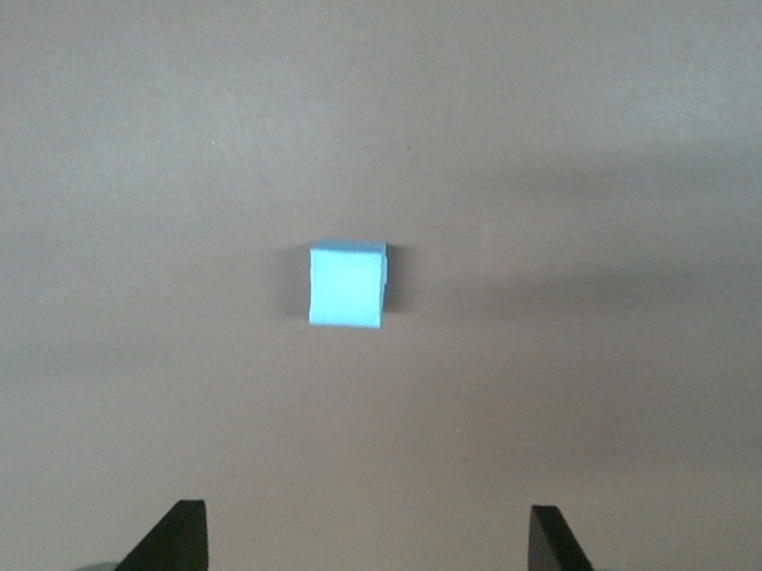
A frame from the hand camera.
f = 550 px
[INFO] the sky-blue block in-plane gripper correction: 3.5 cm to the left and 8.7 cm up
[INFO] axial distance tip to the sky-blue block: 28.2 cm
